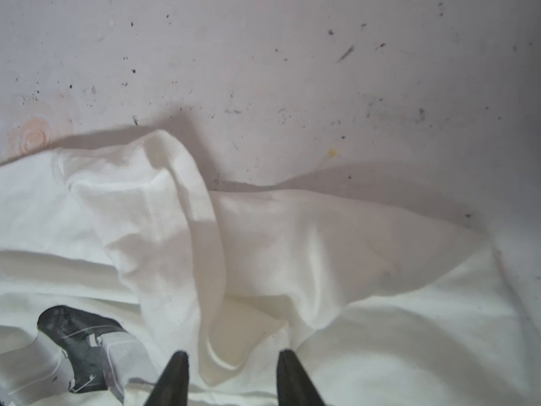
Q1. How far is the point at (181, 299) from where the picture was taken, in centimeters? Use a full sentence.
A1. The z-distance from the camera to the point at (181, 299) is 15.5 cm.

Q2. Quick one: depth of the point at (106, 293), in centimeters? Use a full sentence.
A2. In camera coordinates, the point at (106, 293) has a depth of 19.0 cm.

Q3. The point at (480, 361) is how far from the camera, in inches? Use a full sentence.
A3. Seen from the camera, the point at (480, 361) lies at a depth of 6.5 in.

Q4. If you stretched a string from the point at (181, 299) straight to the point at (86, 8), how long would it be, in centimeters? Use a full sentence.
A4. The direct distance between the point at (181, 299) and the point at (86, 8) works out to 19.4 cm.

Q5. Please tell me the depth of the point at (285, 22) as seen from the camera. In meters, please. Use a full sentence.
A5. The distance from the camera to the point at (285, 22) is 0.171 m.

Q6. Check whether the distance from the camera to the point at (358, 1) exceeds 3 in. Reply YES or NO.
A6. YES

